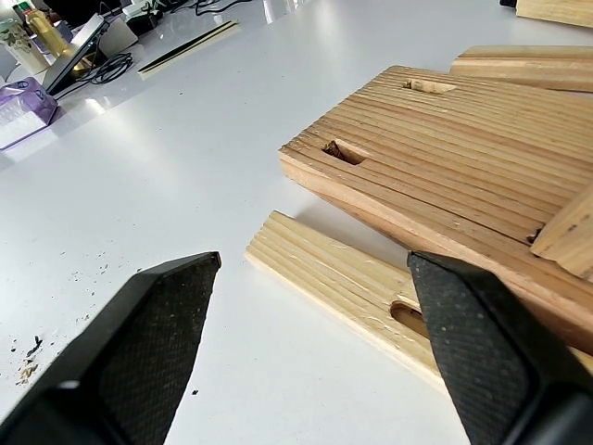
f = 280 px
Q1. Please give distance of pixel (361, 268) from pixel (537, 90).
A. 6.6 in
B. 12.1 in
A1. A. 6.6 in

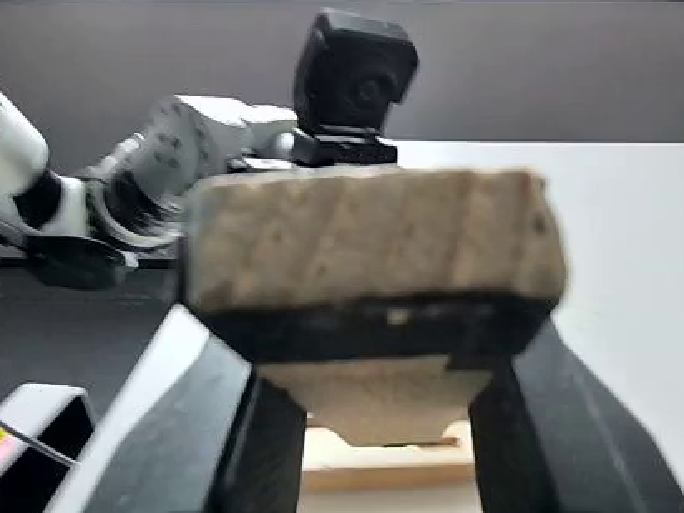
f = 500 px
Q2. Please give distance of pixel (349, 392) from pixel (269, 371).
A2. 0.5 in

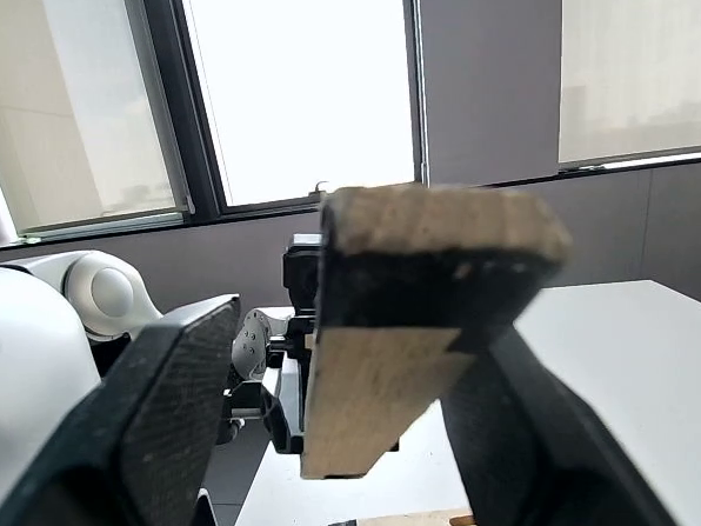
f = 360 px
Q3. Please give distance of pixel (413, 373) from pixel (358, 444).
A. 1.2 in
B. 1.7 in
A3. B. 1.7 in

